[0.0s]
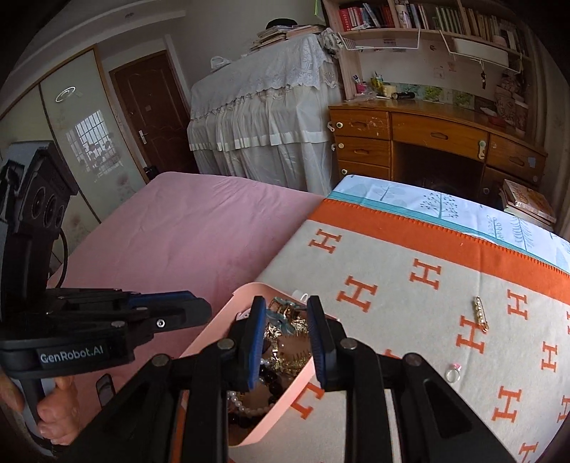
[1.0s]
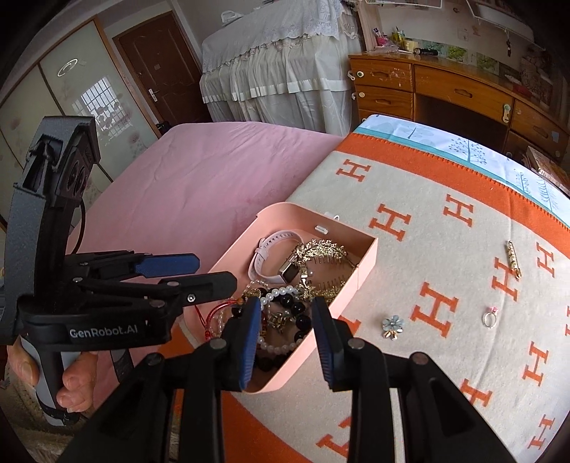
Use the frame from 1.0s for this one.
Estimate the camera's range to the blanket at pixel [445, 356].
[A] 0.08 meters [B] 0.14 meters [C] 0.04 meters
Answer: [B] 0.14 meters
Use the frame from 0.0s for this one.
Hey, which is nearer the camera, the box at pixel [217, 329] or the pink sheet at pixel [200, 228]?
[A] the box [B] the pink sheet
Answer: [A] the box
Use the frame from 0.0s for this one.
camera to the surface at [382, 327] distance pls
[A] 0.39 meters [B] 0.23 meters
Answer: [B] 0.23 meters
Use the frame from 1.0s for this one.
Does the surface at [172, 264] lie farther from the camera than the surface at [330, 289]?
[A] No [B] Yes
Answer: [A] No
